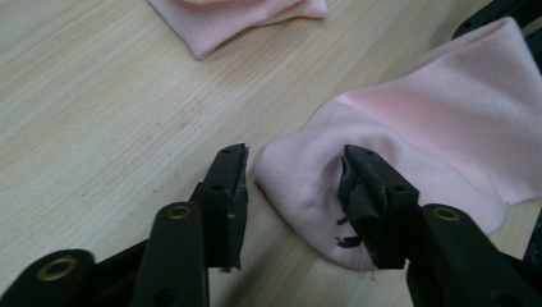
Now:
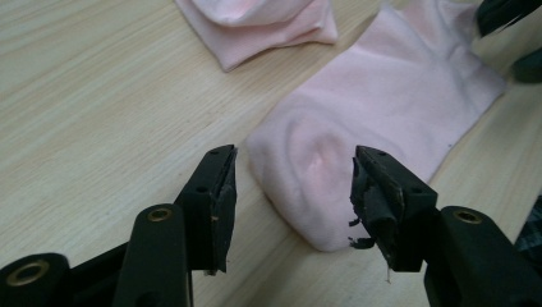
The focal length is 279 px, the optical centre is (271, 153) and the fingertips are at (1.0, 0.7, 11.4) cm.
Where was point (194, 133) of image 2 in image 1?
[167, 138]
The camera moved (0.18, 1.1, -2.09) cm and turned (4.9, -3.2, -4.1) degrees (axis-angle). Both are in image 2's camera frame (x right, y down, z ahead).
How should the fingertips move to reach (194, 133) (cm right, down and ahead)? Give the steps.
Match in image 1: (167, 138)
Lens distortion: small
Corrected for the turn = (167, 138) rotated by (-4.9, 3.2, 4.1) degrees = (185, 155)
Disparity in y = 155 - 133 = 22 px
Pixels from centre = 155 - 153 = 2 px
Depth = (focal length * move down - pixels from centre * move ahead) / disparity = (279 * 1.1 - 2 * (-2.09)) / 22 = (306.9 - (-4.18)) / 22 = 311.08 / 22 = 14.1 cm
Right of the camera = (x - centre x) * depth / focal length = (194 - 271) * 14.1 / 279 = -3.9 cm
Down from the camera = (y - centre y) * depth / focal length = (133 - 153) * 14.1 / 279 = -1.0 cm
From the fingertips = (right, down, depth) - fingertips = (-3.9, -1.0, 14.1) - (1.0, 0.7, 11.4) = (-4.9, -1.7, 2.7) cm
Between the fingers? no
